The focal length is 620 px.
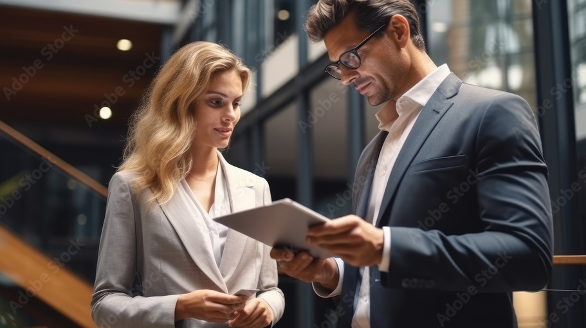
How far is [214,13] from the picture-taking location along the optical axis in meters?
10.4

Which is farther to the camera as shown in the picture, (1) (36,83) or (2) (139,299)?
(1) (36,83)

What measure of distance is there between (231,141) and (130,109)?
4.42 m

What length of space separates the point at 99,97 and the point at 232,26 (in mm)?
3912

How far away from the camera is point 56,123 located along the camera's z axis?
12.4m

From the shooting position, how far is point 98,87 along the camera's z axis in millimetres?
11942

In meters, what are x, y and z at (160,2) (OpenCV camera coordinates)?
(-2.38, -2.89, 11.03)

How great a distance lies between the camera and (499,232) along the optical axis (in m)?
1.26

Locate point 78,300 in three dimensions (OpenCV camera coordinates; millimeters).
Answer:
(-1398, 892, 4017)

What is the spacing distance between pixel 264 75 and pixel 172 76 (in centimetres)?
607

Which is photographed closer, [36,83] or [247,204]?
[247,204]

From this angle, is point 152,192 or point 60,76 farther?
point 60,76

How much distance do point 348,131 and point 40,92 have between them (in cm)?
837

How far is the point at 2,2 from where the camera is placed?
9844 millimetres

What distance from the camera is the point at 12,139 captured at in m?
4.02

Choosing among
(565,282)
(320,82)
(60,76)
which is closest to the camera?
(565,282)

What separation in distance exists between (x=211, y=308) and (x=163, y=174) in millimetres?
469

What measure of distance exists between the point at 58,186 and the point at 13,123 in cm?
899

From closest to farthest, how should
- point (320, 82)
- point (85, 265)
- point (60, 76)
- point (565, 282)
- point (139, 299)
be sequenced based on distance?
point (139, 299)
point (565, 282)
point (85, 265)
point (320, 82)
point (60, 76)

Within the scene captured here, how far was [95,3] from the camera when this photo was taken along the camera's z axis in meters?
10.2

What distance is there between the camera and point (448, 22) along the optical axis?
4.41 metres

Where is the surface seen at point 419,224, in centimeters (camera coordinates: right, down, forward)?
(29, 14, 141)

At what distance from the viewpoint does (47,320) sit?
383cm
